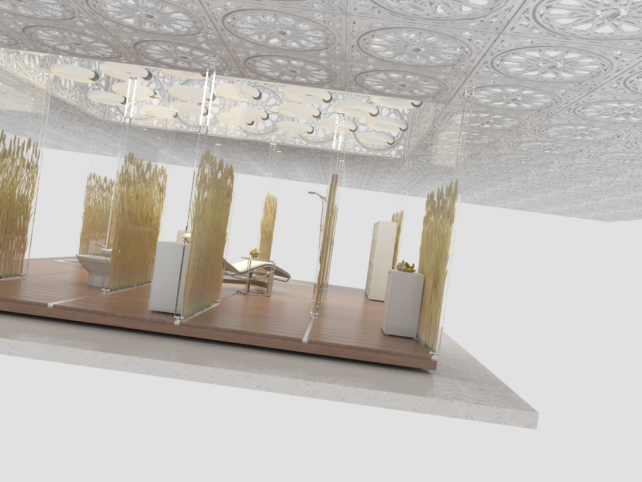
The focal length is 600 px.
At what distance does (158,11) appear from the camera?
211 inches

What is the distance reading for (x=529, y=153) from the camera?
955cm

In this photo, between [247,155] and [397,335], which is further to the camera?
[247,155]

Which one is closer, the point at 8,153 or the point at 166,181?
the point at 8,153

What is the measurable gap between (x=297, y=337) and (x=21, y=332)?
2.43 metres

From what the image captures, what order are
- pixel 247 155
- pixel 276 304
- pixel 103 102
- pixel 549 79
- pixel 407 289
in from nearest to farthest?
pixel 549 79
pixel 407 289
pixel 276 304
pixel 103 102
pixel 247 155

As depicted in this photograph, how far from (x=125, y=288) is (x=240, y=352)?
2841mm

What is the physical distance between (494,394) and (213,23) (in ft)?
13.6

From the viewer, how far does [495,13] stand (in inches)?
173

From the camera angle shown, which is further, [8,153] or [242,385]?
[8,153]

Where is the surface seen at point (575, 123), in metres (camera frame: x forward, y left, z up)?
(7.27, -3.12, 1.44)

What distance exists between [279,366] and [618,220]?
16.1m

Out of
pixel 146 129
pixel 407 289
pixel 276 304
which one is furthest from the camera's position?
pixel 276 304

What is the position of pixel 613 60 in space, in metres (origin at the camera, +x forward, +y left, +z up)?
(5.01, -2.47, 1.52)

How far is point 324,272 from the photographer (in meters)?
7.93

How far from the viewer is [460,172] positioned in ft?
18.9

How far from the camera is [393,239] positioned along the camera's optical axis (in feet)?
35.9

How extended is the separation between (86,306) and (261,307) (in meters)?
2.37

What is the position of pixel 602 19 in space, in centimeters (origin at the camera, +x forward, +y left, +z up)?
(426, -202, 159)

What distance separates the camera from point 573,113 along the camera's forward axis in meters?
6.84

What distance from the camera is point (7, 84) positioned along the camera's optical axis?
6705 millimetres

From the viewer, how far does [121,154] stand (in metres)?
7.15

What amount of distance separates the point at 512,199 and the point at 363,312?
9285 millimetres
